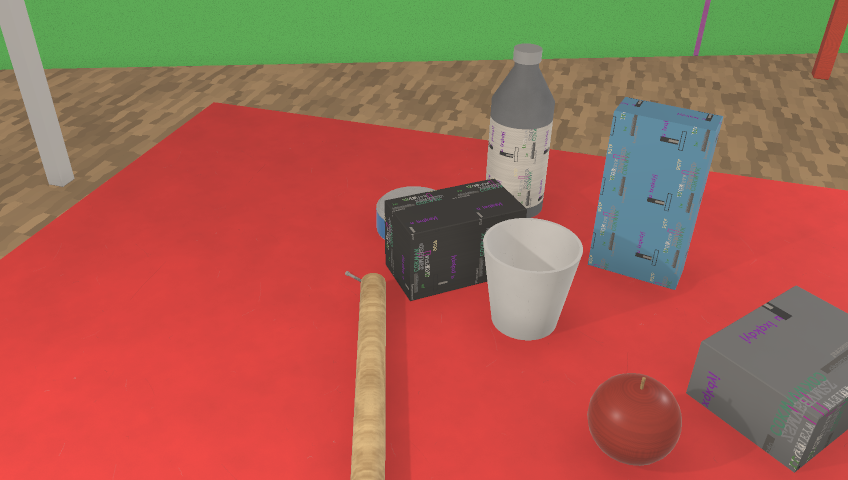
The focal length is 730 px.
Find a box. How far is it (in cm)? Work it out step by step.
Position in the image: (652, 189)
Edge pixels: (626, 275), (670, 106)
Apparent size = √((670 − 626)² + (275 − 106)²) = 175 px
Real size ≈ 17.9 cm
Distance = focal length × real size ÷ apparent size = 730 × 17.9 ÷ 175 = 74.7 cm
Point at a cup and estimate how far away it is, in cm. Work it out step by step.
Position in the image: (524, 291)
Edge pixels: (533, 218), (533, 339)
Apparent size = 339 − 218 = 121 px
Real size ≈ 11.3 cm
Distance = focal length × real size ÷ apparent size = 730 × 11.3 ÷ 121 = 68.2 cm
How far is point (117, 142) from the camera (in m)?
2.92
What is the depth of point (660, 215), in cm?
70.8
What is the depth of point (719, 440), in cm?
57.9
